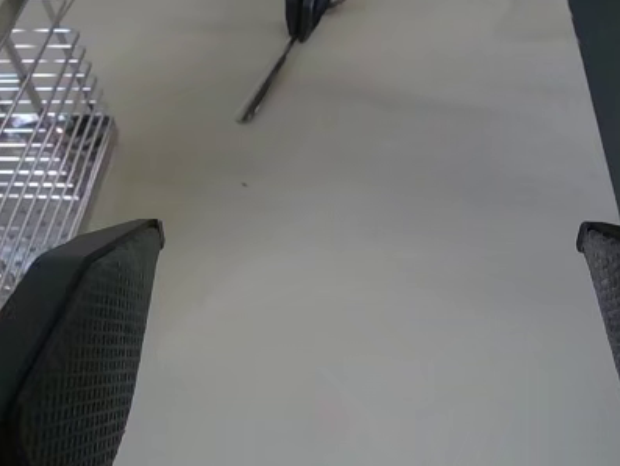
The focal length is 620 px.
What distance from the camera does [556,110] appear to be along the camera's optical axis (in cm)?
39.6

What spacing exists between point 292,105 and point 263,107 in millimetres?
20

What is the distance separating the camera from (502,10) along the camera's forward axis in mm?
461

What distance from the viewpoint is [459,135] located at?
0.383m

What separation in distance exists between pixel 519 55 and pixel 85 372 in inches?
16.65

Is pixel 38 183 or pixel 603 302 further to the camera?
pixel 38 183

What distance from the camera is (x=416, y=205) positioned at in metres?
0.351

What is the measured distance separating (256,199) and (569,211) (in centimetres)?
17.8

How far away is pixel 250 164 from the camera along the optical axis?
1.230ft

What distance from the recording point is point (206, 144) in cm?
38.6

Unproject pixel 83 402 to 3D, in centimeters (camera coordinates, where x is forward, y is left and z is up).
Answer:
(7.2, 2.6, -1.9)

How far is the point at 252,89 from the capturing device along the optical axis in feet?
1.357

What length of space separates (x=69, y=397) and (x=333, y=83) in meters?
0.369

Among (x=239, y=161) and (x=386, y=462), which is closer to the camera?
(x=386, y=462)

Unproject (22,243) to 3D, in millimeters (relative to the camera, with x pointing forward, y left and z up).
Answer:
(324, 151, -5)

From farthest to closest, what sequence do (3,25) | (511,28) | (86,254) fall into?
(511,28) → (3,25) → (86,254)

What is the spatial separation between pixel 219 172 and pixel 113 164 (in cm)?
6.7

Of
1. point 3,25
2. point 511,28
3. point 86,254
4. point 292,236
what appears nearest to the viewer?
point 86,254

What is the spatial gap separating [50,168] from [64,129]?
0.022m

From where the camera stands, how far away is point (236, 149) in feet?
1.255

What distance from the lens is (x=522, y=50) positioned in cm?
43.2

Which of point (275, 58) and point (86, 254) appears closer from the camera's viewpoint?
point (86, 254)

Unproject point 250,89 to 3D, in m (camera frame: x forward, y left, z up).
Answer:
(0.414, 0.040, 0.097)
